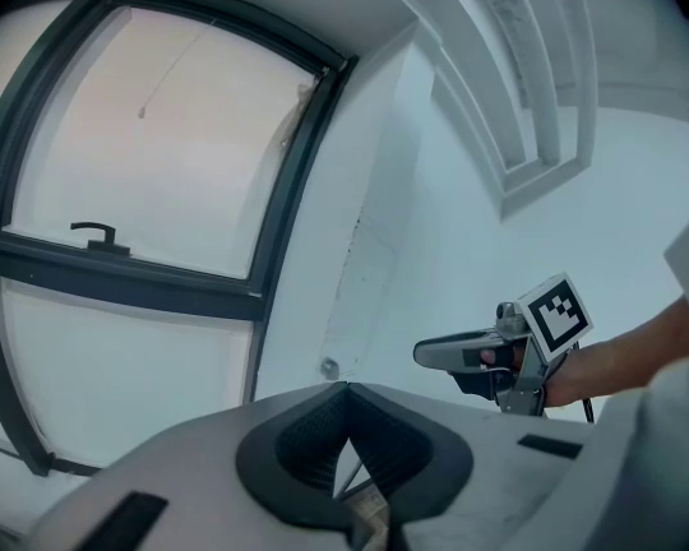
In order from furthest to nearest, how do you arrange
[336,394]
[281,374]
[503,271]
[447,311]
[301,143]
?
[503,271], [447,311], [301,143], [281,374], [336,394]

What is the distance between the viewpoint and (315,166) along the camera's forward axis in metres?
0.469

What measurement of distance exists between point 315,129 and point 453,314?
31.89 inches

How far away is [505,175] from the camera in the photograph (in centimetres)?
93.6

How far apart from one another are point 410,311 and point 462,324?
48.2 centimetres

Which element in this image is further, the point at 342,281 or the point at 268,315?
the point at 268,315

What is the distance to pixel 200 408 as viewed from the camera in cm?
46.8

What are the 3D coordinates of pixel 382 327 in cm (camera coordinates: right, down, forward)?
(9.1, 12.5, 44.9)

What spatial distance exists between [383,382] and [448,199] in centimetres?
58.3

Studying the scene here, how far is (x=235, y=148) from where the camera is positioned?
17.47 inches

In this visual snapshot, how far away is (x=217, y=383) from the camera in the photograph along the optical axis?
0.501 m

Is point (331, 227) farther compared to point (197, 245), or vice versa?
point (197, 245)

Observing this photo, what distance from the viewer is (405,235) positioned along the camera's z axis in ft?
1.430

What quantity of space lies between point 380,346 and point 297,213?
0.401 meters

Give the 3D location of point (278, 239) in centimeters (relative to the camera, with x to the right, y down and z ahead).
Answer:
(-17.1, -9.6, 48.7)

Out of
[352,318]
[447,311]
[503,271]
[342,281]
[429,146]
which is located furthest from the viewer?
[503,271]

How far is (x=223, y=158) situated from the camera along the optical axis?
43.4 centimetres

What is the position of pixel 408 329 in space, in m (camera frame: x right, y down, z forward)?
(0.186, 0.155, 0.525)

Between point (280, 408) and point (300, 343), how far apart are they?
29.4cm

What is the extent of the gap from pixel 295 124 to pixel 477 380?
29.05 inches

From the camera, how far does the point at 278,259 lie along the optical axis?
0.483 metres

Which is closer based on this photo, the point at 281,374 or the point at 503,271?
the point at 281,374

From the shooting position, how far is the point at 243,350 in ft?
1.786
